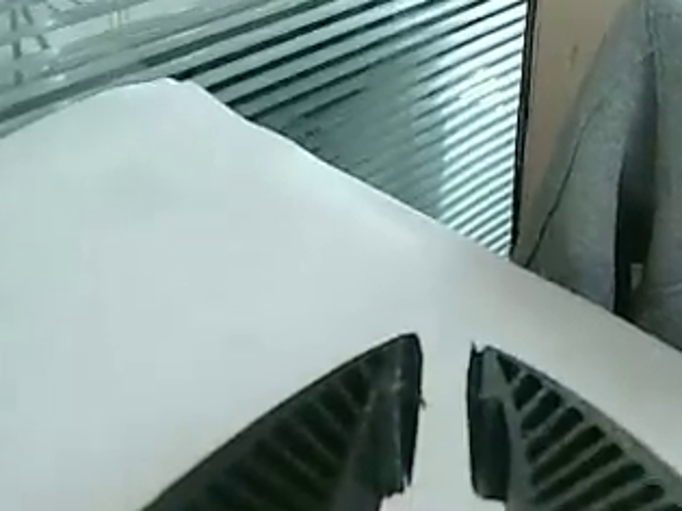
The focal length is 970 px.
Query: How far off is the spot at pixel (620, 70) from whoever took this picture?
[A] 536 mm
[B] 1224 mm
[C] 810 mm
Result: A
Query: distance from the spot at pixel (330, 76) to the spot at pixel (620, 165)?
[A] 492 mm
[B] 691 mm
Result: A
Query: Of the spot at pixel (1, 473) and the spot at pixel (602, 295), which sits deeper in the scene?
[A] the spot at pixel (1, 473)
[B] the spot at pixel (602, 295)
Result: B
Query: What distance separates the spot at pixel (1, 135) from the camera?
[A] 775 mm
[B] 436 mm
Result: A
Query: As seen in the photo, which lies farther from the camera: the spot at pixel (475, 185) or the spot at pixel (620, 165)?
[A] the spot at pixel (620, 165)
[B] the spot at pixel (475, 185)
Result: B
